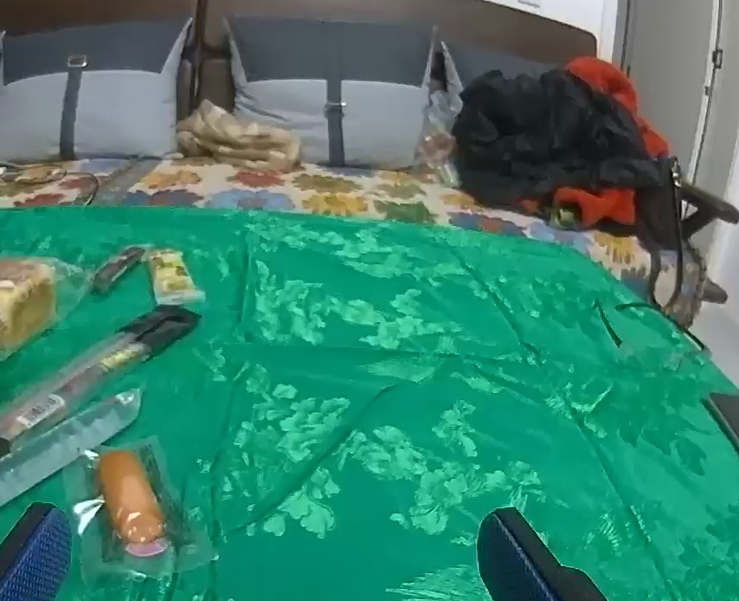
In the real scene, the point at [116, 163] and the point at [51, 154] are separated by 20.1 centimetres, point to point.
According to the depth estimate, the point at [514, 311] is 52.2 centimetres from the camera.
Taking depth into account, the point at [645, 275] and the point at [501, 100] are 53.2 centimetres apart.
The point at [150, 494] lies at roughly 22.3 centimetres from the camera.
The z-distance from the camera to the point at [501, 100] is 120.9 centimetres.
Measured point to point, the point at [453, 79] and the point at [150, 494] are 147.7 centimetres apart.
